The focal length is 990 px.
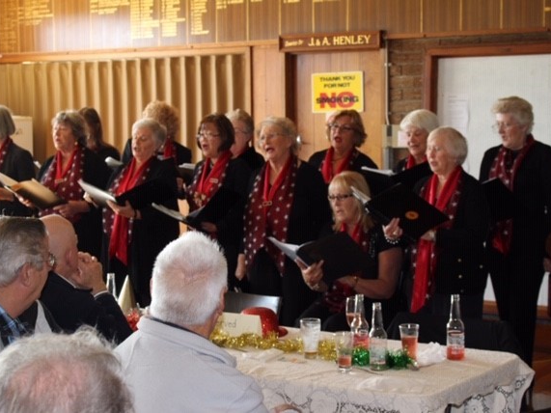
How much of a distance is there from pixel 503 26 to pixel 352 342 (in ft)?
14.2

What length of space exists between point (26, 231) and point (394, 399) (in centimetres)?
132

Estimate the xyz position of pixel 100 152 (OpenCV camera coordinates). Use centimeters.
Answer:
(-137, -42, 775)

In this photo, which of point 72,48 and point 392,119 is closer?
point 392,119

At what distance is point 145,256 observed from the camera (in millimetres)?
6543

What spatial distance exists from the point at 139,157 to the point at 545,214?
2.63 metres

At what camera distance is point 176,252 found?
2876 mm

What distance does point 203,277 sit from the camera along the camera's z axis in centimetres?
284

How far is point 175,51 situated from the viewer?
9.02 metres

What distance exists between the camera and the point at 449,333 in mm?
3756

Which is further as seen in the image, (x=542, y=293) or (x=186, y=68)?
(x=186, y=68)

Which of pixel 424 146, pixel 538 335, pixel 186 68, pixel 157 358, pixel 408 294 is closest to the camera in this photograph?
pixel 157 358

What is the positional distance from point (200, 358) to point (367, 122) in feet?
18.2

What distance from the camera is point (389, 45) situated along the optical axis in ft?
25.8

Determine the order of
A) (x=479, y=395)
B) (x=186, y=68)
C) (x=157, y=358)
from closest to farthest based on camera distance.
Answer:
(x=157, y=358) < (x=479, y=395) < (x=186, y=68)

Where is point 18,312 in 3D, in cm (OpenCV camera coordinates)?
(-78, 32, 298)

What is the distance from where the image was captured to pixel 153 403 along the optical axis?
267 centimetres

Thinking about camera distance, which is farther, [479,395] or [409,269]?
[409,269]

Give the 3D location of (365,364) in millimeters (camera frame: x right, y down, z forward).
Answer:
(333, 586, 3671)

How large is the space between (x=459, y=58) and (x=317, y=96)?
1.30 meters

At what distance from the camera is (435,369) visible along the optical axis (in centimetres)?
363

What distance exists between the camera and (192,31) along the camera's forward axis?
8.88 meters

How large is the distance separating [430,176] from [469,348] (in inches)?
72.8
